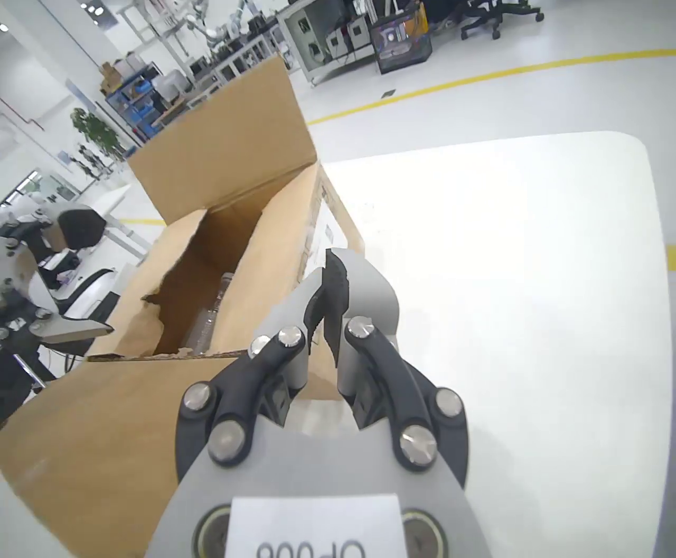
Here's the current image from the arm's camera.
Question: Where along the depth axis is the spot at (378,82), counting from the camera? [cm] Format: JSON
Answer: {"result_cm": 241.7}

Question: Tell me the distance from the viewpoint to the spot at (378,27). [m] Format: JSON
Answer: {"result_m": 2.235}

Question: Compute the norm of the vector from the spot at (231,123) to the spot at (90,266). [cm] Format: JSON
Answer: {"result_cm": 429.4}

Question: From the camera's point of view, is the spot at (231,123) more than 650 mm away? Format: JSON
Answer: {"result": false}

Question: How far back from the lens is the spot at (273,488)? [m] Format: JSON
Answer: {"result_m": 0.049}

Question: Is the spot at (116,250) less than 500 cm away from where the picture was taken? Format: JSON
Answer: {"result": true}

